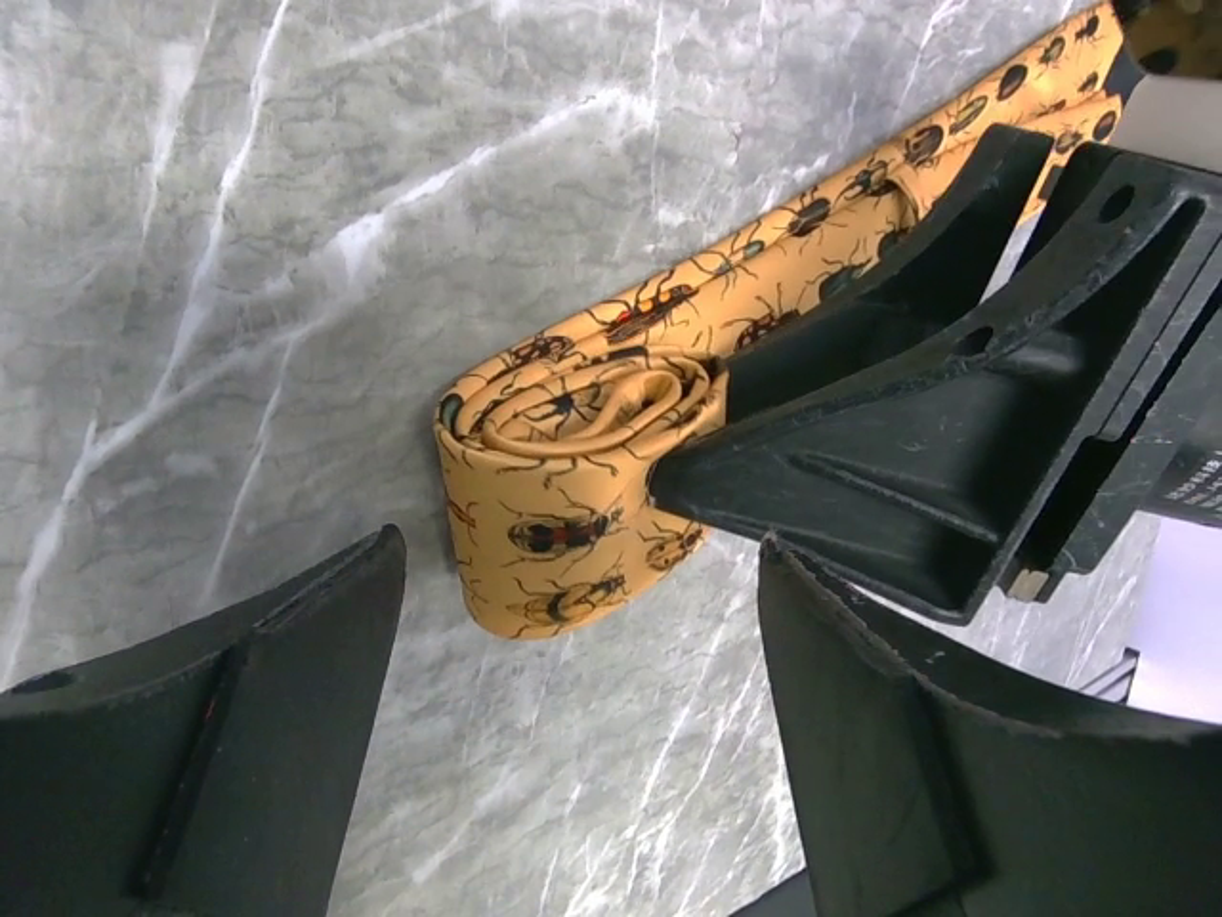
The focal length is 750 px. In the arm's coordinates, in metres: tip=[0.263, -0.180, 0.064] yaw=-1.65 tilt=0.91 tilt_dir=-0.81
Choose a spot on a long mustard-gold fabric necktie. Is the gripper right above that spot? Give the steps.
Long mustard-gold fabric necktie: pixel (554, 430)
Spot straight below the gripper: (512, 521)
Error right in the picture ≈ 0.017 m
Error up in the picture ≈ 0.017 m
Picture right, in the arm's axes = (cos(yaw), sin(yaw)) = (cos(-1.65), sin(-1.65)) = (-0.079, -0.997)
Picture up, in the arm's axes = (-sin(yaw), cos(yaw)) = (0.997, -0.079)
Move = error right · picture right + error up · picture up = 0.017 · (-0.079, -0.997) + 0.017 · (0.997, -0.079) = (0.016, -0.018) m
New position = tip + move = (0.263, -0.180) + (0.016, -0.018) = (0.279, -0.198) m
Length of the move = √(0.016² + (-0.018)²) = 0.024 m
Lined up (within 0.02 m)? 0.024 ≥ 0.02, so no
